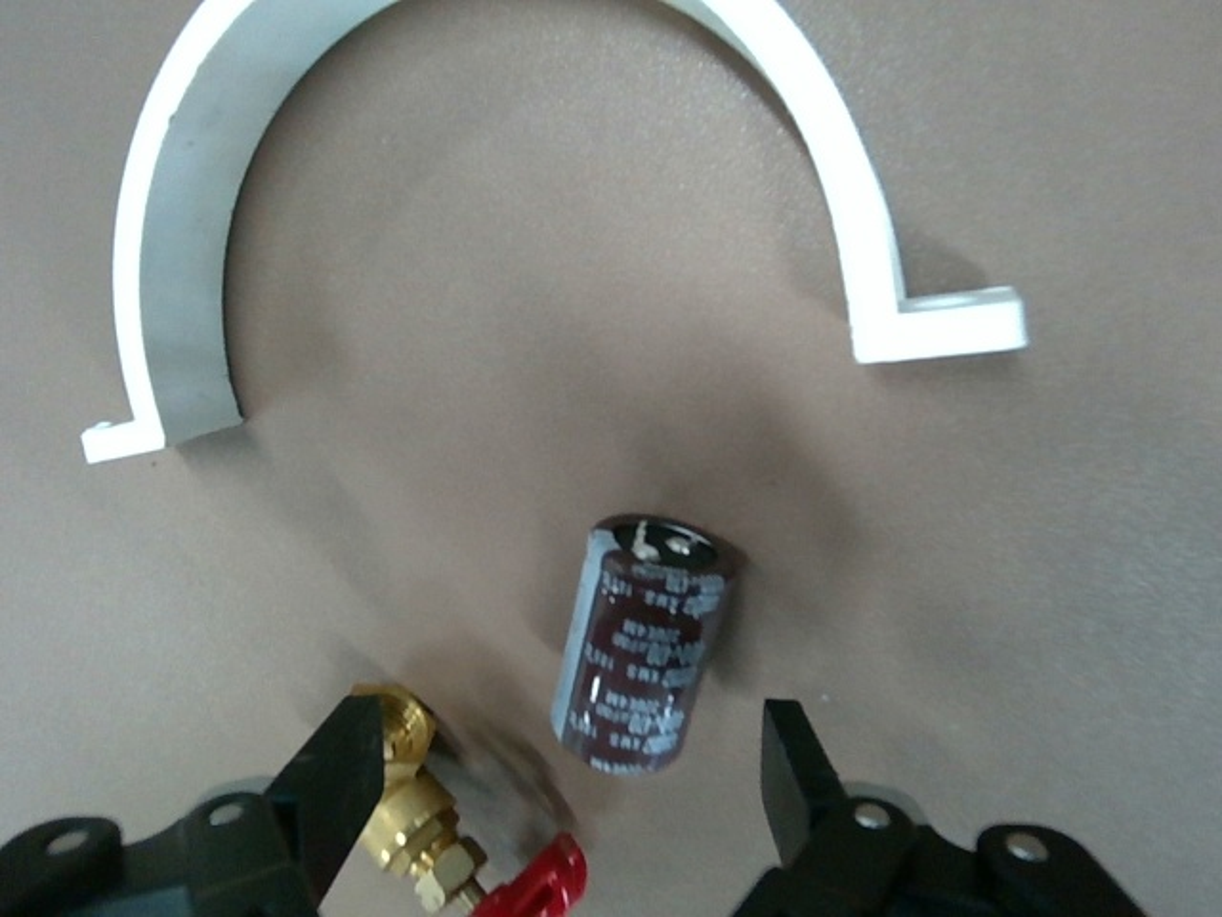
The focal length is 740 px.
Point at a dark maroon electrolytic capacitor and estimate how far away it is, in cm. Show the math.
Position in the image: (640, 648)
Endpoints: (616, 775), (670, 521)
Size in pixels = √((670 − 616)² + (775 − 521)²) = 260 px
Actual size ≈ 5.3 cm
Depth = focal length × actual size / size in pixels = 740 × 5.3 / 260 = 15.1 cm
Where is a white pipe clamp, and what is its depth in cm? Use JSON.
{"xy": [191, 230], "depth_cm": 16.1}
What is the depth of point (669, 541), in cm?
15.4
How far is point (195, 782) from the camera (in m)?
0.23
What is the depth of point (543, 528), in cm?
17.2
